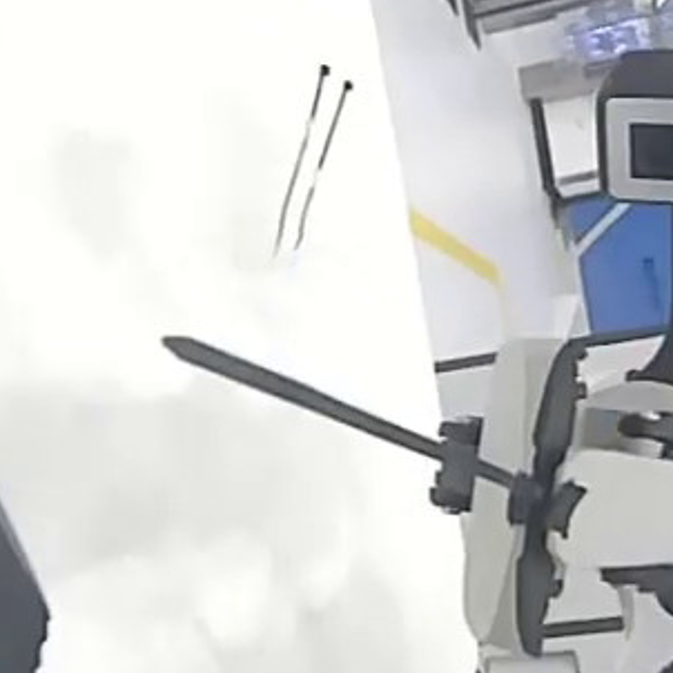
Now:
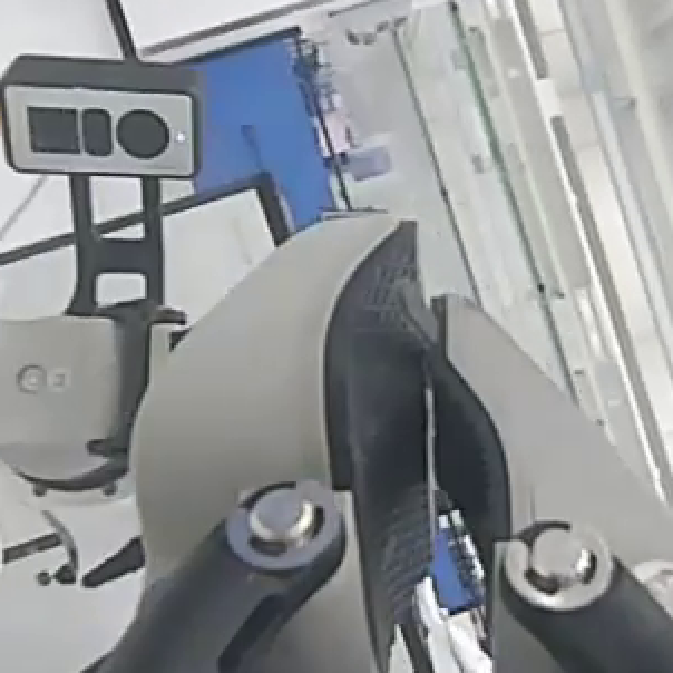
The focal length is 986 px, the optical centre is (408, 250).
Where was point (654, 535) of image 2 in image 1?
moved
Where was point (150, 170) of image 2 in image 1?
moved
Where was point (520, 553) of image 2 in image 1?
moved
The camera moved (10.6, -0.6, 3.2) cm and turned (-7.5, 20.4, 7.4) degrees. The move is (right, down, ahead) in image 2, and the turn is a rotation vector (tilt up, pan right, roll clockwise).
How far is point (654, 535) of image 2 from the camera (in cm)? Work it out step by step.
Match in image 1: it moved, so can't triangulate
Estimated depth ~ 9.1 cm
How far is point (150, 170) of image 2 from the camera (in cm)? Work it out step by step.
Match in image 1: it moved, so can't triangulate
Estimated depth ~ 33.8 cm
